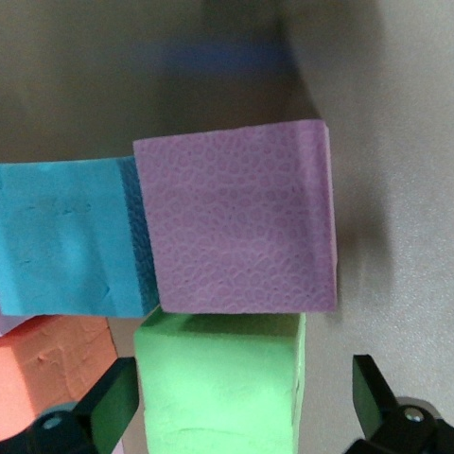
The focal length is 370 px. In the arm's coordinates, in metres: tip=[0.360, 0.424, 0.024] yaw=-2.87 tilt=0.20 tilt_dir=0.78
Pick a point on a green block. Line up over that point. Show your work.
Green block: at (220, 384)
Spot straight below the gripper: (245, 361)
Gap right in the picture ≈ -0.001 m
Gap up in the picture ≈ 0.011 m (measured parallel to the ground, though from here the point appears below the landing spot)
Picture right, in the arm's axes = (cos(yaw), sin(yaw)) = (cos(-2.87), sin(-2.87)) = (-0.963, -0.268)
Picture up, in the arm's axes = (-sin(yaw), cos(yaw)) = (0.268, -0.963)
Move = gap right × picture right + gap up × picture up = -0.001 × (-0.963, -0.268) + 0.011 × (0.268, -0.963) = (0.004, -0.010) m
New position = tip + move = (0.360, 0.424) + (0.004, -0.010) = (0.364, 0.414) m
Distance to move = √(0.004² + (-0.010)²) = 0.011 m
Lined up before moving (within 0.02 m)? 0.011 < 0.02, so yes
